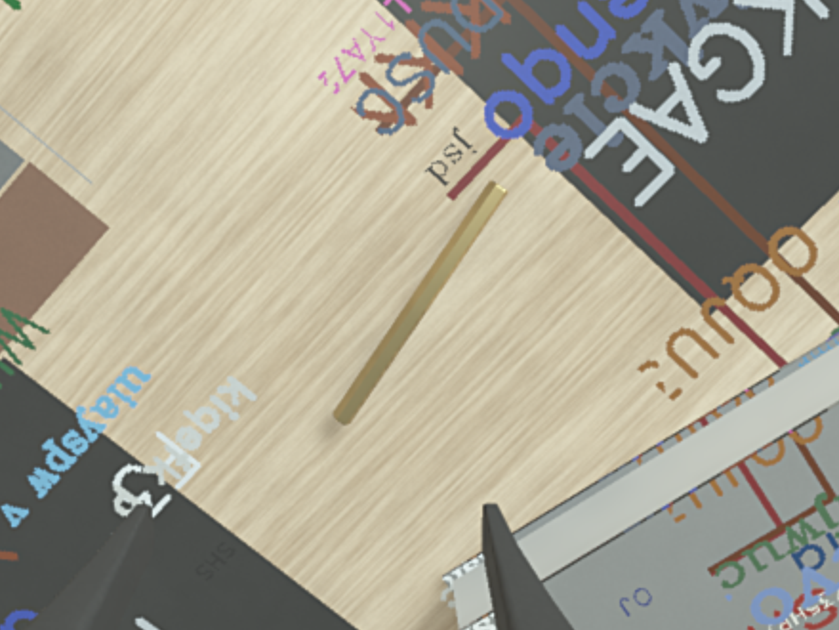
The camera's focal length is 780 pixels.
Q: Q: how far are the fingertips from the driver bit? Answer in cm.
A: 6.1 cm
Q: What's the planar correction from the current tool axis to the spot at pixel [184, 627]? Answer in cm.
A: left: 3.8 cm, down: 6.8 cm
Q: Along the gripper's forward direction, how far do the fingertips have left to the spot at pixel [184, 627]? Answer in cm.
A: 5.8 cm
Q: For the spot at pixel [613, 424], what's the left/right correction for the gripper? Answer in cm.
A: right: 6.1 cm
